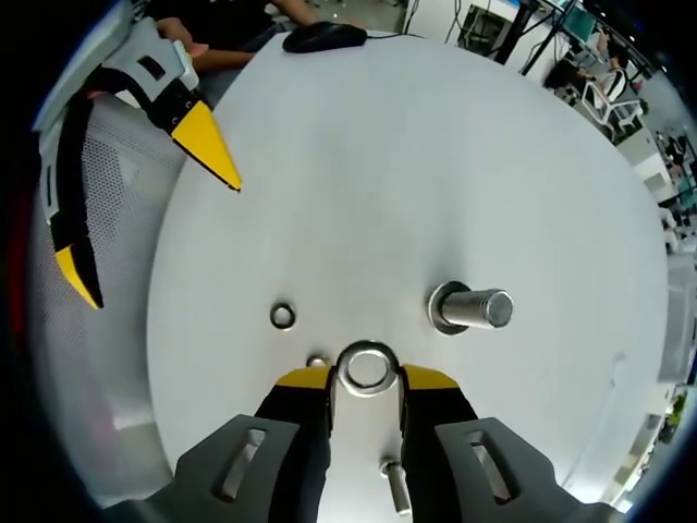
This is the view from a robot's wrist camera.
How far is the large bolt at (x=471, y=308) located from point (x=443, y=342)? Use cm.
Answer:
around 5.9 cm
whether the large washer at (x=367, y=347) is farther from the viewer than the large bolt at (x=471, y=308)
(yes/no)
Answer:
yes
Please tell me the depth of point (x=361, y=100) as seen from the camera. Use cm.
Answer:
around 18.0 cm
